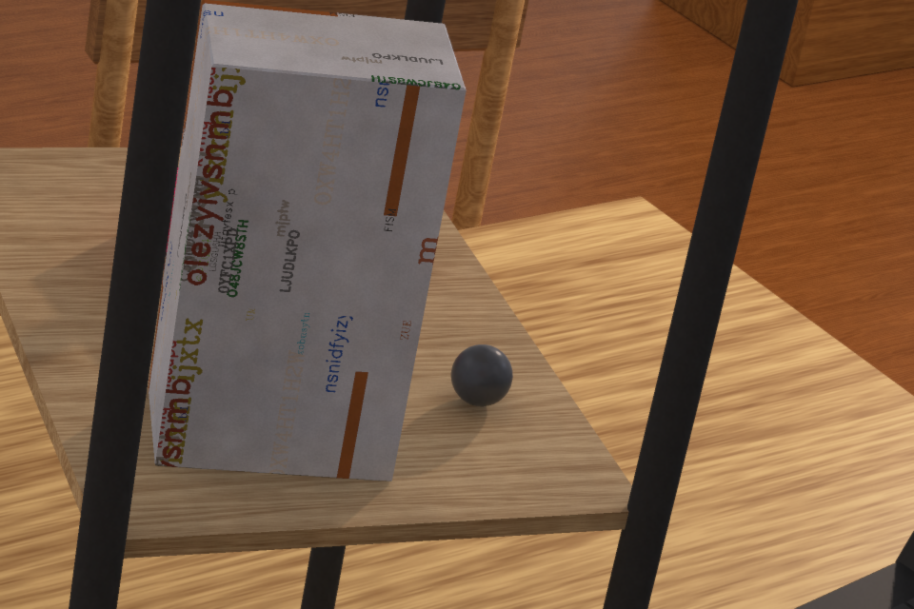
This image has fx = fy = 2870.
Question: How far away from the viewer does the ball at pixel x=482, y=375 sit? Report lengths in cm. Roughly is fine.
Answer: 117 centimetres

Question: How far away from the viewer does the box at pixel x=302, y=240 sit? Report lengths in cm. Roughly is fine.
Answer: 107 centimetres

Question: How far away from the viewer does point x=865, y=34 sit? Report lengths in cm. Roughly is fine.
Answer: 447 centimetres

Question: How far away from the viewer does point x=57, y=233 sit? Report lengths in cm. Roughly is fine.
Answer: 126 centimetres

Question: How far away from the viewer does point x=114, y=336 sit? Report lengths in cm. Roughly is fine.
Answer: 101 centimetres

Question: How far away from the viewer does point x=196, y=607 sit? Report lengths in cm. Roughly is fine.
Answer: 158 centimetres

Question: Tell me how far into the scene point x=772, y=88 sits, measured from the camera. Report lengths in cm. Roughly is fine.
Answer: 105 centimetres

